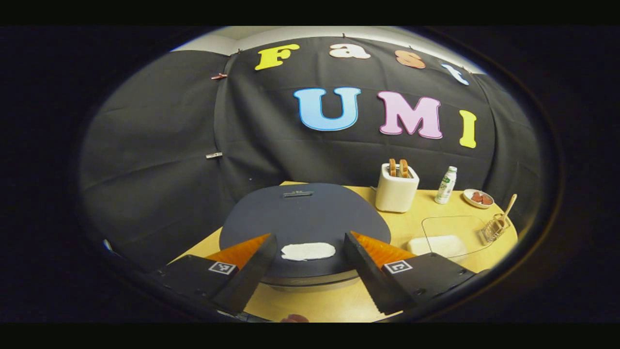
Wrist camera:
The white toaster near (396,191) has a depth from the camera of 442mm.
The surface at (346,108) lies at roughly 666mm from the camera.
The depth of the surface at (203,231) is 817mm.
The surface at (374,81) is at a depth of 570mm.
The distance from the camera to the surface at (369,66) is 537mm.
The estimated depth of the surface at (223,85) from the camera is 692mm.
